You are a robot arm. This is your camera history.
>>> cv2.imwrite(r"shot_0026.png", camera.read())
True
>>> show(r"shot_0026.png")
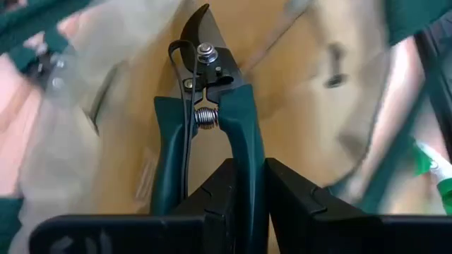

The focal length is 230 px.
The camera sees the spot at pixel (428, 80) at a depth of 36.1cm.
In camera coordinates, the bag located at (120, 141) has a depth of 19.7cm.
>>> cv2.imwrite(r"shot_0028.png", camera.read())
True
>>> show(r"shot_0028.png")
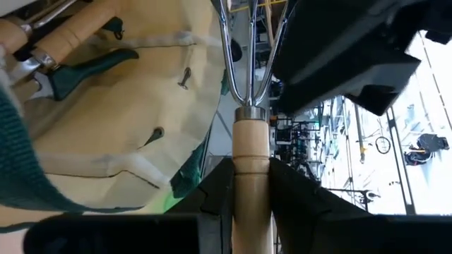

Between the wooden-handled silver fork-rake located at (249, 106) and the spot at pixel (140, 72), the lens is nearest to the wooden-handled silver fork-rake located at (249, 106).
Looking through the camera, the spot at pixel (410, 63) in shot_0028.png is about 11.8cm away.
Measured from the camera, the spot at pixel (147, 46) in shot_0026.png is 24.3cm away.
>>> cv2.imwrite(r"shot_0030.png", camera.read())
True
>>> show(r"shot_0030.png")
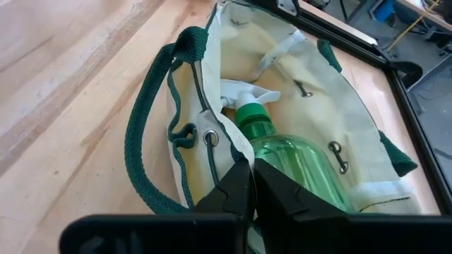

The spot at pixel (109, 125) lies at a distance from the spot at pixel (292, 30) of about 20.8cm.
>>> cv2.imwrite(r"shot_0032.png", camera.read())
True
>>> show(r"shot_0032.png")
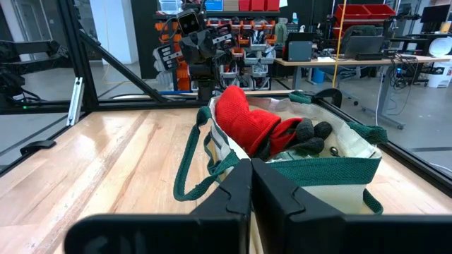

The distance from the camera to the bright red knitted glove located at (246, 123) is 24.7cm.
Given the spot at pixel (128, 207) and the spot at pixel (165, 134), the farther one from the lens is the spot at pixel (165, 134).
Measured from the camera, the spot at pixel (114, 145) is 50.7cm away.
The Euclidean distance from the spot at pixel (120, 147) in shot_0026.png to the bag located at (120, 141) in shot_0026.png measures 0.5cm.
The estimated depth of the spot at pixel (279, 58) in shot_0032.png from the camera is 237.6cm.
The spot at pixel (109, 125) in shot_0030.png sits 24.2cm from the camera.
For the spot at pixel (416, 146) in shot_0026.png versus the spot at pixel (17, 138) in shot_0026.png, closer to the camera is the spot at pixel (17, 138) in shot_0026.png.
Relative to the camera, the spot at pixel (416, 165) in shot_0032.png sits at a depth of 38.8cm.
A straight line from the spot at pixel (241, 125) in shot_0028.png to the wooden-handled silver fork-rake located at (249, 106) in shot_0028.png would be 1.0cm long.
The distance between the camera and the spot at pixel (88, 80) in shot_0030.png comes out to 26.3cm.
